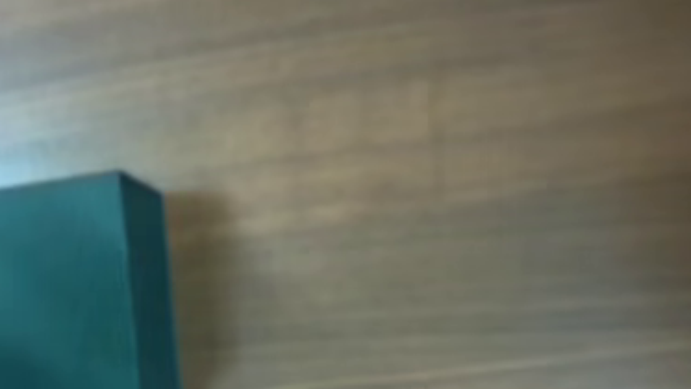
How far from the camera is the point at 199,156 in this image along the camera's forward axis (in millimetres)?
471

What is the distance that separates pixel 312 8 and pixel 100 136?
0.653ft

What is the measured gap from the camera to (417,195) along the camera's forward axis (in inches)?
18.00

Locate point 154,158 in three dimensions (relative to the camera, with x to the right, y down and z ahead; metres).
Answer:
(-0.153, -0.029, 0.473)

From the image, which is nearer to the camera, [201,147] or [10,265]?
[10,265]

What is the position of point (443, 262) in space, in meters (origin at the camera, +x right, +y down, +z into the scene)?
(0.071, 0.050, 0.448)

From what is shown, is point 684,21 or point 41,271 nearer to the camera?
point 41,271

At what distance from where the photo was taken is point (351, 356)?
1.442 feet

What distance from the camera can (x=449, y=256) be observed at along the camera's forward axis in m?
0.448

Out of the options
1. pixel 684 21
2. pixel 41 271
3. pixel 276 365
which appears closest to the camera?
pixel 41 271

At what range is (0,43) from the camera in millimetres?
497

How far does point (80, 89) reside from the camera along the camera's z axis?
0.486 meters

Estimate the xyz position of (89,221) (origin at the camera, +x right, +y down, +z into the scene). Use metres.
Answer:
(-0.168, 0.017, 0.382)

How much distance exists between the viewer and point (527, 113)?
0.464 metres

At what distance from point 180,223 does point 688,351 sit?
1.246ft

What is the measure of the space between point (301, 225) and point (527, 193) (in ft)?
0.555

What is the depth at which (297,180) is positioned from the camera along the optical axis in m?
0.464

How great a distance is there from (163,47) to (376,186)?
208mm

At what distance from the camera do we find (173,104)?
47.9 cm

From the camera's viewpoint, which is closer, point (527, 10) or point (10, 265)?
point (10, 265)

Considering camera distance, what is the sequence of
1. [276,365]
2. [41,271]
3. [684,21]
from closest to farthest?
[41,271] → [276,365] → [684,21]

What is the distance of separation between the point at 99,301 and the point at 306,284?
0.492ft

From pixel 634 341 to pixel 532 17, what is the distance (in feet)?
0.822
